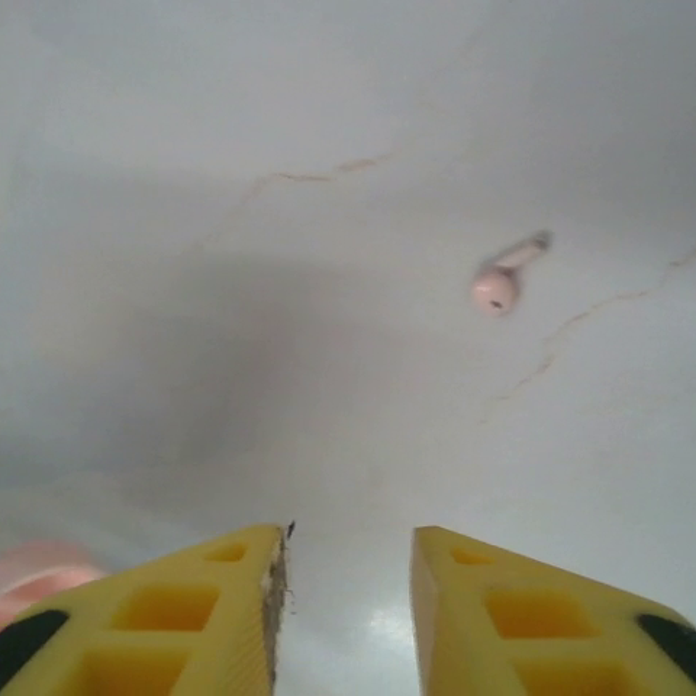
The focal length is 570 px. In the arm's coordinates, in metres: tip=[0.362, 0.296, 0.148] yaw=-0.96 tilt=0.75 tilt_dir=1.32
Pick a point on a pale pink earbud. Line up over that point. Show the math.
Pale pink earbud: pixel (496, 290)
Going straight down, the gripper lands at: (533, 467)
Offset right in the picture: about -0.012 m
Offset up in the picture: about 0.065 m
Picture right, in the arm's axes = (cos(yaw), sin(yaw)) = (cos(-0.96), sin(-0.96)) = (0.574, -0.819)
Picture up, in the arm's axes = (-sin(yaw), cos(yaw)) = (0.819, 0.574)
Move = offset right * picture right + offset up * picture up = -0.012 * (0.574, -0.819) + 0.065 * (0.819, 0.574) = (0.046, 0.047) m
Goal = tip + move = (0.362, 0.296) + (0.046, 0.047) = (0.408, 0.343) m
Length of the move = sqrt(0.046^2 + 0.047^2) = 0.066 m
Lined up to begin with (within 0.02 m)? 0.066 >= 0.02, so no
